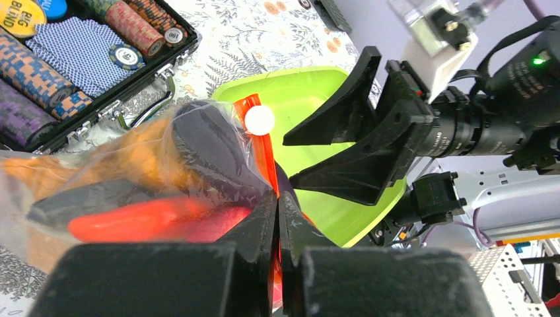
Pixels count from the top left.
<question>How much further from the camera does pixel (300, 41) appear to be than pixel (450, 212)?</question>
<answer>18.3 centimeters</answer>
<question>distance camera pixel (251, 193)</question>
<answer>14.4 centimeters</answer>
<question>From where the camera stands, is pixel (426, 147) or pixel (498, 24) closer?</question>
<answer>pixel (426, 147)</answer>
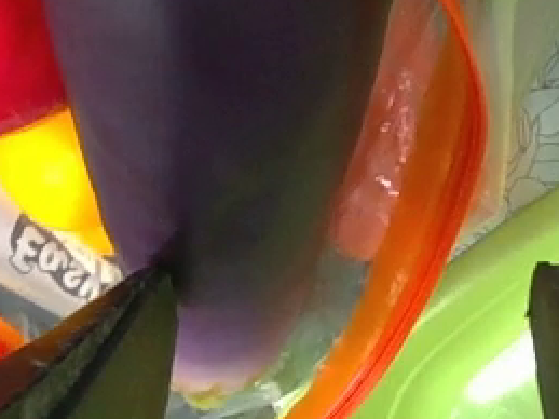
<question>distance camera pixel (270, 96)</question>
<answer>11.7 centimeters</answer>
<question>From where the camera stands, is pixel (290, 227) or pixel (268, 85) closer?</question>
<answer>pixel (268, 85)</answer>
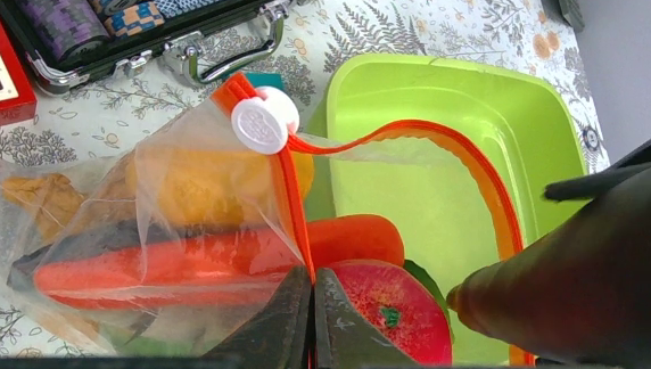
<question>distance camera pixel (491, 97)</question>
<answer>55.5 centimeters</answer>
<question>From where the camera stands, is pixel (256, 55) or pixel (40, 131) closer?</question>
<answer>pixel (40, 131)</answer>
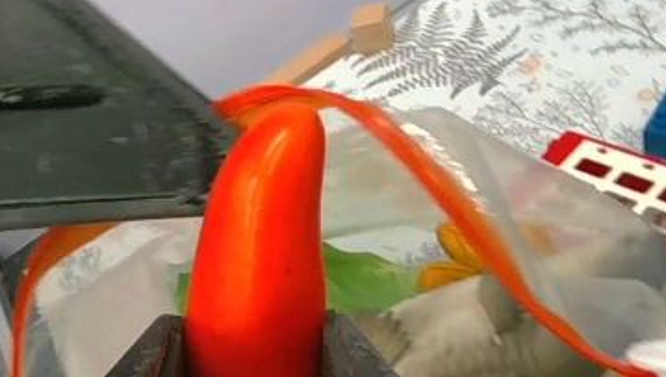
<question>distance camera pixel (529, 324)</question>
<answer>23.2 centimeters</answer>
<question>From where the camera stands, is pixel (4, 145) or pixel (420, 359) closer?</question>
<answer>pixel (4, 145)</answer>
